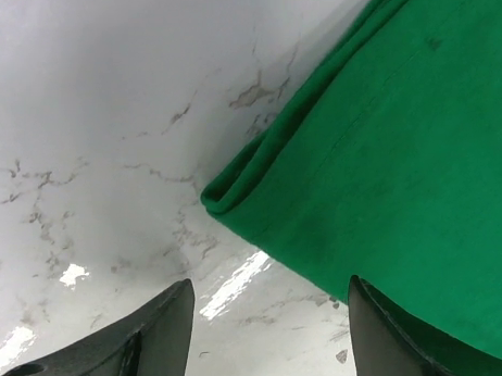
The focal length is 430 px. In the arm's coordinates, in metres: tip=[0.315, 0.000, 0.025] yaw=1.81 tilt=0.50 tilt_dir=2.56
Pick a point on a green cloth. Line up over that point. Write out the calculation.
Green cloth: at (437, 165)
Spot straight below the gripper: (252, 264)
Error right in the picture ≈ 0.077 m
Error up in the picture ≈ 0.030 m
Picture right, in the arm's axes = (cos(yaw), sin(yaw)) = (cos(1.81), sin(1.81)) = (-0.237, 0.972)
Picture up, in the arm's axes = (-sin(yaw), cos(yaw)) = (-0.972, -0.237)
Move = error right × picture right + error up × picture up = 0.077 × (-0.237, 0.972) + 0.030 × (-0.972, -0.237) = (-0.047, 0.068) m
New position = tip + move = (0.315, 0.000) + (-0.047, 0.068) = (0.268, 0.068) m
Distance to move = √((-0.047)² + 0.068²) = 0.083 m
Lined up before the move (within 0.02 m)? 0.083 ≥ 0.02, so no
